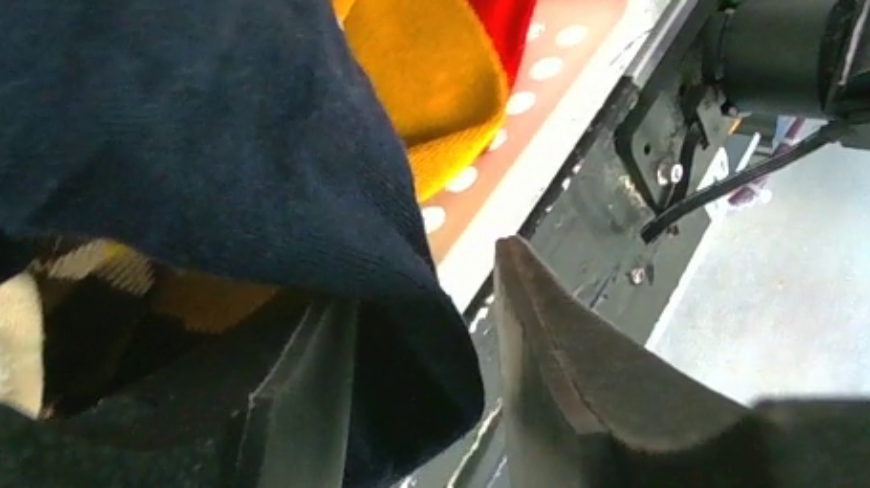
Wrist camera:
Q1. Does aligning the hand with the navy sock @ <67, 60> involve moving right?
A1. No

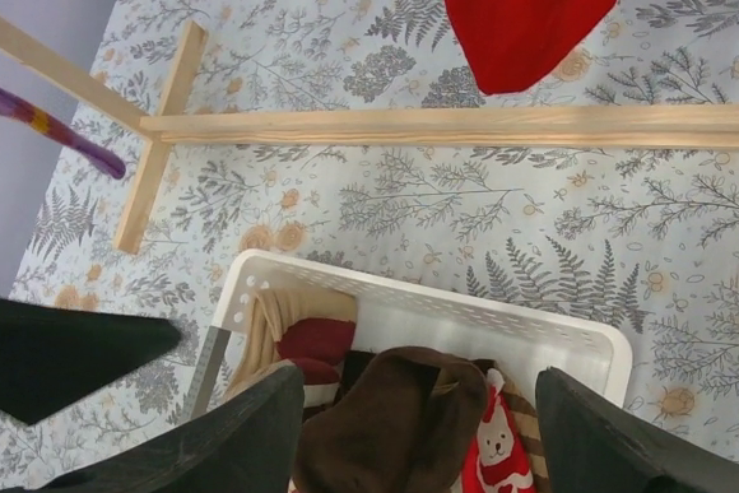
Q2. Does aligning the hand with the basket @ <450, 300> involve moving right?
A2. Yes

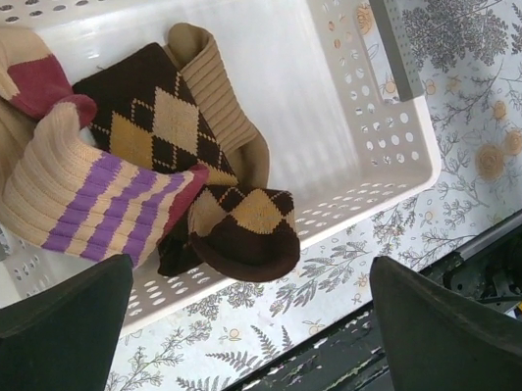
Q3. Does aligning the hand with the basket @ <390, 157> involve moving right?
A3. Yes

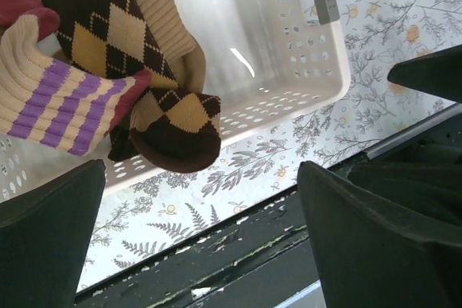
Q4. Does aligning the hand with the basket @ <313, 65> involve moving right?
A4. Yes

